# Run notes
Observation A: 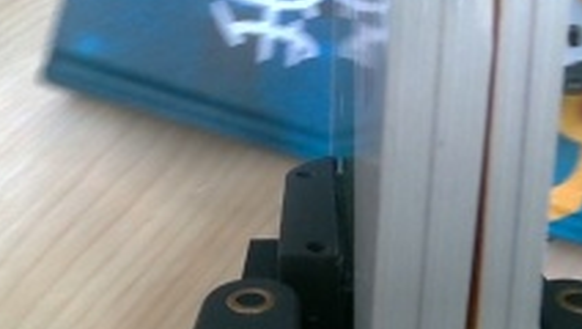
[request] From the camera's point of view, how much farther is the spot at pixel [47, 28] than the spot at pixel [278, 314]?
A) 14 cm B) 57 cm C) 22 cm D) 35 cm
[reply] A)
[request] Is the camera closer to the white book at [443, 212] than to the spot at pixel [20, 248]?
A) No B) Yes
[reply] B)
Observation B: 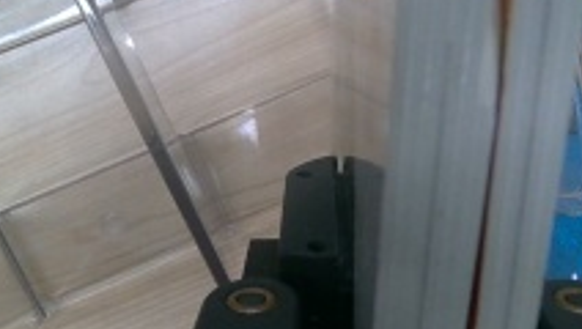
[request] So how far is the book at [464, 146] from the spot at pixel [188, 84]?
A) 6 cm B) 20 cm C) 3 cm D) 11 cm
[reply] B)
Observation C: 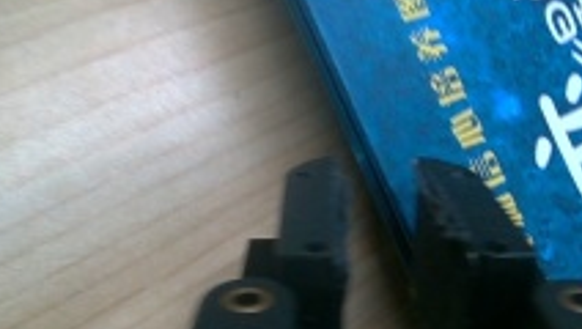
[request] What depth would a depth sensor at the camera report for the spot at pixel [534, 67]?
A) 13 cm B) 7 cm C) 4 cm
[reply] A)
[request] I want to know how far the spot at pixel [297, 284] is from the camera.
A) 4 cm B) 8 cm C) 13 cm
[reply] B)
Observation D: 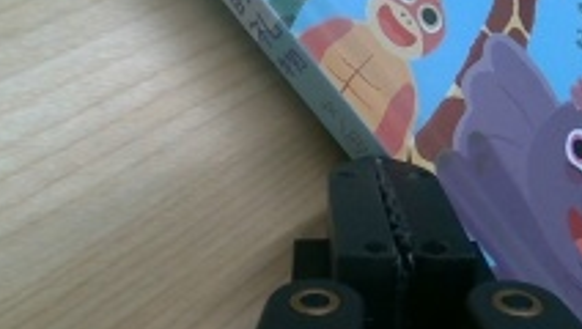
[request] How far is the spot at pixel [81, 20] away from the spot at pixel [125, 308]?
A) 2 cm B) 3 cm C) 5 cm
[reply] C)
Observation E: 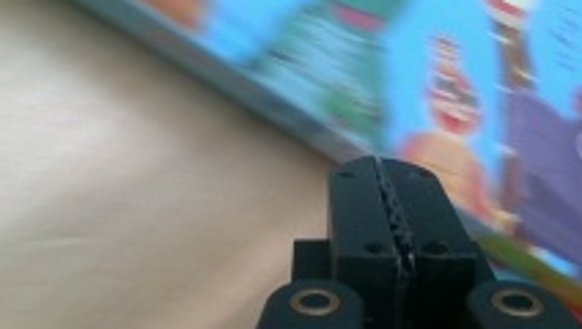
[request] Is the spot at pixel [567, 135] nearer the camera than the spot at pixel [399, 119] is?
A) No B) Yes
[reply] A)
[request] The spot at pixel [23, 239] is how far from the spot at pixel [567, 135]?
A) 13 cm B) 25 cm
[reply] A)
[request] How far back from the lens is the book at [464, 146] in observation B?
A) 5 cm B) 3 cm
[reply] A)
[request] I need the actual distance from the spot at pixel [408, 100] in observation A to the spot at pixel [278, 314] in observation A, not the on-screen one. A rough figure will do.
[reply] 3 cm
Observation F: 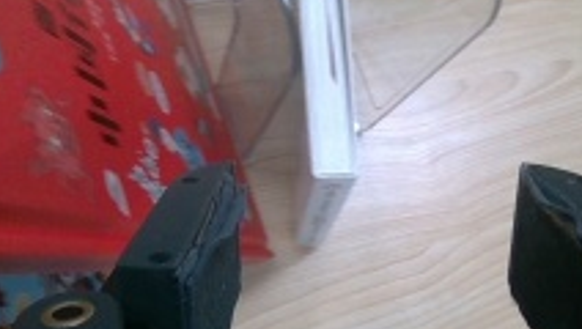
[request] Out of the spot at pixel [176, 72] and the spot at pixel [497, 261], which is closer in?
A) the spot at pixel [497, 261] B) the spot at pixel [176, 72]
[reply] B)
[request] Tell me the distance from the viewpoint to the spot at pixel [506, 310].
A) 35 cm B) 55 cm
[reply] A)
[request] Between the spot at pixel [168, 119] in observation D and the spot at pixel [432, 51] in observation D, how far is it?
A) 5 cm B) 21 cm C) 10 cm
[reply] A)
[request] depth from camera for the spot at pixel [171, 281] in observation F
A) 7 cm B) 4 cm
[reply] A)
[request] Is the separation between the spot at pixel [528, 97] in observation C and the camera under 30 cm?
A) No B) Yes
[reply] B)
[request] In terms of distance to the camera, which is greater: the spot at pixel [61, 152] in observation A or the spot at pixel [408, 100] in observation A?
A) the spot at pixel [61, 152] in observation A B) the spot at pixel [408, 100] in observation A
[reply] A)
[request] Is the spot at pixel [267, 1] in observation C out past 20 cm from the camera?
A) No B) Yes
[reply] A)
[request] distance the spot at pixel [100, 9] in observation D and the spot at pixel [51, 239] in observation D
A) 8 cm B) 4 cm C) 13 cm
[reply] B)
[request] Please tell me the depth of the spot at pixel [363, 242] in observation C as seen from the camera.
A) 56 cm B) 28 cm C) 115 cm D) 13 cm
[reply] D)
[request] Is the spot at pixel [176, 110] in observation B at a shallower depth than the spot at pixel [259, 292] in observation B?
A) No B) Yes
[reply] A)
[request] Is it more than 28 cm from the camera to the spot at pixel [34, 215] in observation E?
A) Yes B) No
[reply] B)
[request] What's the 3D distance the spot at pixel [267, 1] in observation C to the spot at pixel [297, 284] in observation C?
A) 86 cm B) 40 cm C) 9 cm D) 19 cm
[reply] C)
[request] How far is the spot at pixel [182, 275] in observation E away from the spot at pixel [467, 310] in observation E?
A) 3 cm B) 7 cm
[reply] B)
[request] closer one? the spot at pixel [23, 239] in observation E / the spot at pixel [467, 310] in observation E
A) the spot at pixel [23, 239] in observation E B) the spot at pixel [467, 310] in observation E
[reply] B)
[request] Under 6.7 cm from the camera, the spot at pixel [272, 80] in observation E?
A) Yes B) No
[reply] B)
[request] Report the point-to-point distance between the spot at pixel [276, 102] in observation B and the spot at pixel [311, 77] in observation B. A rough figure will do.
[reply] 2 cm
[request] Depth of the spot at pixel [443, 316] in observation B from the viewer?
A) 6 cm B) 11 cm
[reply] A)
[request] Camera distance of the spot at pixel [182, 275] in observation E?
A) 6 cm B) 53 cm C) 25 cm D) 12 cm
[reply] D)
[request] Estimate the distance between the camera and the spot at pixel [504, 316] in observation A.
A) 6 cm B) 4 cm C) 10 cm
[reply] A)
